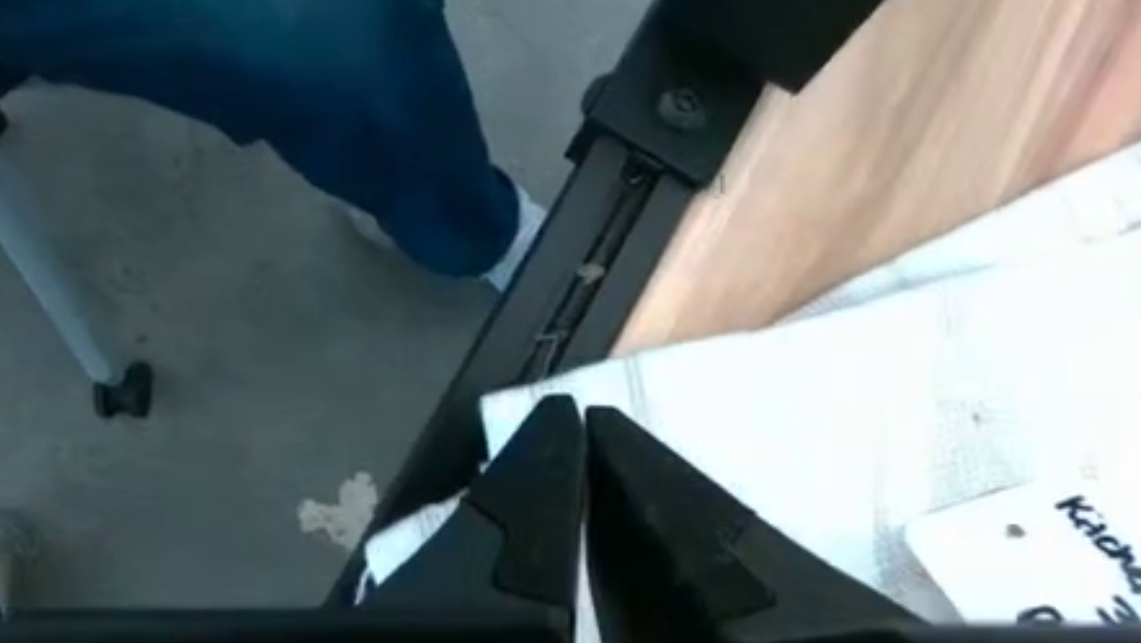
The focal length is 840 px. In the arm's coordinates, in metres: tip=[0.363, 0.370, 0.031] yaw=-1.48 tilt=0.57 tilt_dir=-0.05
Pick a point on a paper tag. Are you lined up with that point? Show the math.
Paper tag: at (1044, 556)
Spot straight below the gripper: (550, 440)
Gap right in the picture ≈ 0.081 m
Gap up in the picture ≈ -0.019 m
Picture right, in the arm's axes = (cos(yaw), sin(yaw)) = (cos(-1.48), sin(-1.48)) = (0.091, -0.996)
Picture up, in the arm's axes = (-sin(yaw), cos(yaw)) = (0.996, 0.091)
Move = gap right × picture right + gap up × picture up = 0.081 × (0.091, -0.996) + (-0.019) × (0.996, 0.091) = (-0.012, -0.082) m
Goal = tip + move = (0.363, 0.370) + (-0.012, -0.082) = (0.351, 0.288) m
Distance to move = √((-0.012)² + (-0.082)²) = 0.083 m
Lined up (within 0.02 m)? 0.083 ≥ 0.02, so no
